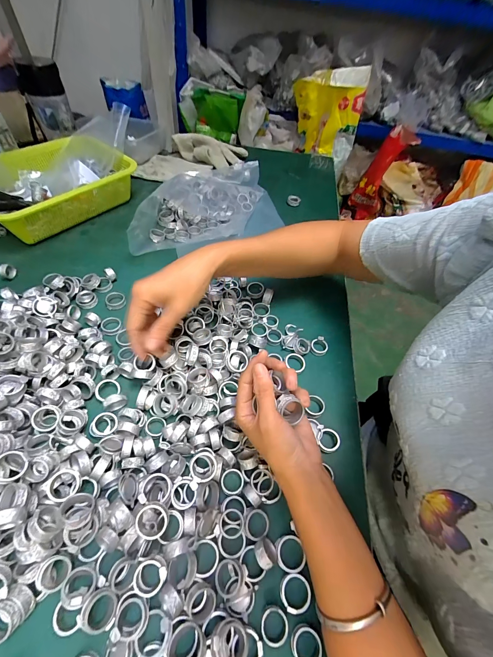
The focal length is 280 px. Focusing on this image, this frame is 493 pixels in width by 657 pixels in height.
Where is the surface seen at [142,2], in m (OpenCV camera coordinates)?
(-0.205, -0.643, 0.548)

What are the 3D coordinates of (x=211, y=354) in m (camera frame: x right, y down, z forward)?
(-0.045, 0.034, 0.363)

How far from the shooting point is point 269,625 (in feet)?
0.76

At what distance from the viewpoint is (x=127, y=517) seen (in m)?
0.24

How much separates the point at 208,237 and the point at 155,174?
25.5 centimetres

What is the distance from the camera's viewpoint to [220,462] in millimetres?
284

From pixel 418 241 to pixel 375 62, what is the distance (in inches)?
59.41

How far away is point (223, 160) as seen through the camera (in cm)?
69.0

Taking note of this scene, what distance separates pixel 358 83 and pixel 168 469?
1.69 metres

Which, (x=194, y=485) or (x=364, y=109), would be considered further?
(x=364, y=109)

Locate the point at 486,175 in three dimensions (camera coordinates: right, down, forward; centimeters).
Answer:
(126.9, -80.9, 147.0)

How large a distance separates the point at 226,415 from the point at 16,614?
21.8 centimetres

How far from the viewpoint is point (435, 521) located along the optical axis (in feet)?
0.66

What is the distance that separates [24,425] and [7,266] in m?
0.28

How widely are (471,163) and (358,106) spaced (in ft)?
2.37

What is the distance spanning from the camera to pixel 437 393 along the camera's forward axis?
9.16 inches

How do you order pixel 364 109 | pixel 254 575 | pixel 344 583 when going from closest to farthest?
pixel 344 583
pixel 254 575
pixel 364 109

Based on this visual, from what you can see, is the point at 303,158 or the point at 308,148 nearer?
the point at 303,158

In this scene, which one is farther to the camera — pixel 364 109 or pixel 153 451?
pixel 364 109

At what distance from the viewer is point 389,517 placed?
0.34 metres

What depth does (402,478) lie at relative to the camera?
267mm

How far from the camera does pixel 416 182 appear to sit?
162.1 cm

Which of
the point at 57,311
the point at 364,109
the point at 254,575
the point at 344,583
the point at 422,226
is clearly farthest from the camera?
the point at 364,109
